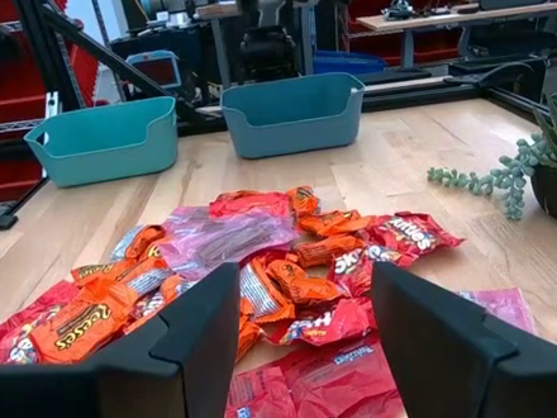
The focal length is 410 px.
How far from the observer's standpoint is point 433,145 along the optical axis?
568 mm

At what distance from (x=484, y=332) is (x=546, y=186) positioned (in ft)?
1.15

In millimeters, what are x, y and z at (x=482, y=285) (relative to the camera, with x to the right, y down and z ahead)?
(156, 58, 315)

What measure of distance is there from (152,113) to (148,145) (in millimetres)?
101

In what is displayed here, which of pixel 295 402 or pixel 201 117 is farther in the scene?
pixel 201 117

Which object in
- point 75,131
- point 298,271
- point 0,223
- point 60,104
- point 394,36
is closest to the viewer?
point 298,271

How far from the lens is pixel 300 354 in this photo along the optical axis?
274 millimetres

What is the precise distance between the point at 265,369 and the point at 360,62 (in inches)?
121.85

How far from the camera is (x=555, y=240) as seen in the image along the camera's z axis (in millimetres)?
353

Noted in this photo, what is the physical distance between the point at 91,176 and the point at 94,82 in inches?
57.58

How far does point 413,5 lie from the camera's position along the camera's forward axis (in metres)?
3.39

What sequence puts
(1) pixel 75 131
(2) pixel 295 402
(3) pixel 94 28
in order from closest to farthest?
(2) pixel 295 402 < (1) pixel 75 131 < (3) pixel 94 28

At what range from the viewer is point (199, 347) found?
0.218 feet

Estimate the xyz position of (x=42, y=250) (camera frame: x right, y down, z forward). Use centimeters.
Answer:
(-25.5, 4.4, 43.5)

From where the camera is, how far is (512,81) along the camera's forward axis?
0.72 meters

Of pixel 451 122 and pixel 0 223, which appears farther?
pixel 451 122

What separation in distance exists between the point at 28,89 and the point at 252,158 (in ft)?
5.02

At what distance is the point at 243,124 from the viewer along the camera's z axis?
550 mm

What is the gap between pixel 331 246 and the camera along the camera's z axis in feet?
1.12

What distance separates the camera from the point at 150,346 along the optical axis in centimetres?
6.1

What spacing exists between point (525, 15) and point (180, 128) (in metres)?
3.05

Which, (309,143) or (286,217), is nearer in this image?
(286,217)

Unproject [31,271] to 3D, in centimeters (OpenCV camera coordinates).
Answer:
(-24.6, 6.2, 40.0)
